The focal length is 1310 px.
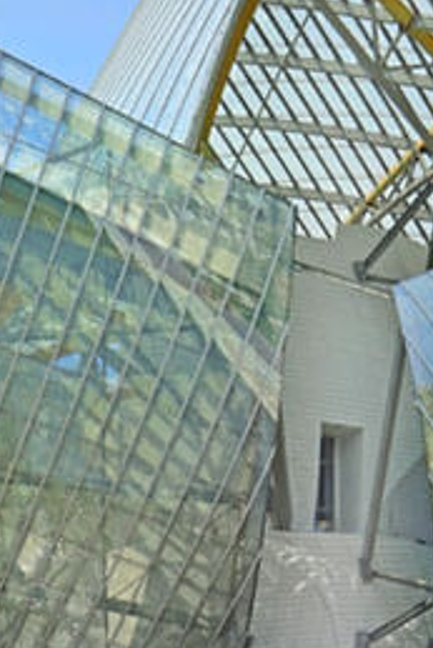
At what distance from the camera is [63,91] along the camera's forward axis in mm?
22515

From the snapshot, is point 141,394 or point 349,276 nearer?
point 141,394

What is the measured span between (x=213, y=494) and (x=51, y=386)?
383cm

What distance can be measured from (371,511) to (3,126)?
1234 centimetres

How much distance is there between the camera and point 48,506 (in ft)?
72.8

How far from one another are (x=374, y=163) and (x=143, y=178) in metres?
22.8

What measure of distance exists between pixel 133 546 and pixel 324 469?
9.89m

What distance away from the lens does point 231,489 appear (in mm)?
23744

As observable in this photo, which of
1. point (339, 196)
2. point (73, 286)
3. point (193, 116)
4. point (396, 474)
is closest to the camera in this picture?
point (73, 286)

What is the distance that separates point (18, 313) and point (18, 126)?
10.2 ft

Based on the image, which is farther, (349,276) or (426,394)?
(349,276)

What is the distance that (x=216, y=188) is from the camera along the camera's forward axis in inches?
934

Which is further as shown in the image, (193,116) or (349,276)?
(349,276)

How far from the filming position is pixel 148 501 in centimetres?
2305

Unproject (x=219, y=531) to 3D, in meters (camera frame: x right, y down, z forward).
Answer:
(0.05, 3.82, 23.95)

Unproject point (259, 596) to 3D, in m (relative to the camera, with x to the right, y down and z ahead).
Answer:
(0.94, 6.04, 28.77)

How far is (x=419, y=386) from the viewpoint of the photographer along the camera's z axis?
25.4m

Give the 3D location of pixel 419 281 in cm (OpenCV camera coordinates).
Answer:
(409, -86, 2622)

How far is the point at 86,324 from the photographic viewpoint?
22017mm

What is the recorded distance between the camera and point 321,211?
49.7m

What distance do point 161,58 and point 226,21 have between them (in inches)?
166

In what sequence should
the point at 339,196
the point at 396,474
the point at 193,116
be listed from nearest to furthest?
the point at 193,116 → the point at 396,474 → the point at 339,196

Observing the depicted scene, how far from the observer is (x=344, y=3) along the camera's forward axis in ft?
112
